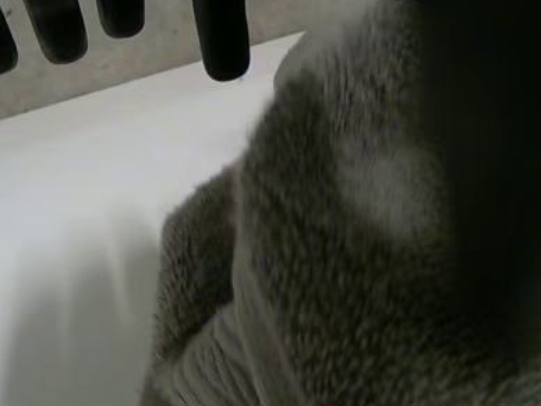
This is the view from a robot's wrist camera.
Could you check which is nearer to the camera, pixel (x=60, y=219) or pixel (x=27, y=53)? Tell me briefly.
Looks like pixel (x=60, y=219).
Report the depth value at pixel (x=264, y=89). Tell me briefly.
486 mm.
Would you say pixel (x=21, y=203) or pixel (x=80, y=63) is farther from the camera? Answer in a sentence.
Pixel (x=80, y=63) is further.
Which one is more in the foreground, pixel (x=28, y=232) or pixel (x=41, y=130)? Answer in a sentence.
Pixel (x=28, y=232) is nearer the lens.
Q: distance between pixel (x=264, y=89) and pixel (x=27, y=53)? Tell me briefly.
Straight line: 260 mm.
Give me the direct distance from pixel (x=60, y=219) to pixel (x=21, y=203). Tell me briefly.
Just about 51 mm.
